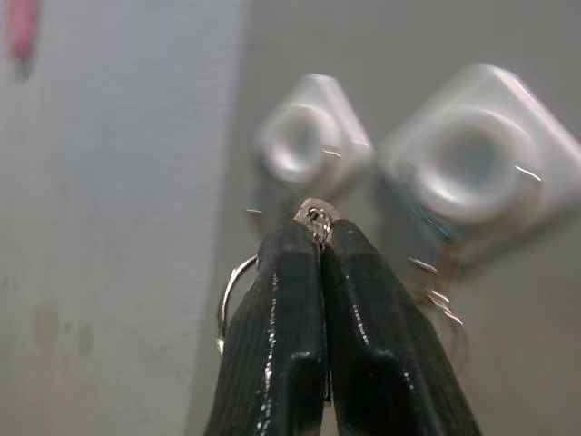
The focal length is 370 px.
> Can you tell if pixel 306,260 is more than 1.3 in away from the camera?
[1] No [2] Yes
[2]
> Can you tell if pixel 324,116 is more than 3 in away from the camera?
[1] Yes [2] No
[1]
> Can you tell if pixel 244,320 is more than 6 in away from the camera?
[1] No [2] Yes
[1]
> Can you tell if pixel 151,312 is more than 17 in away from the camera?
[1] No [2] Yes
[1]
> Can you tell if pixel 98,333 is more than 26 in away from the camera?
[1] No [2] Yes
[1]
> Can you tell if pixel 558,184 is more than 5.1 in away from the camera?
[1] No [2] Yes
[1]
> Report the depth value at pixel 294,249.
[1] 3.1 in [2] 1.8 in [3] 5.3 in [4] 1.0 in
[1]
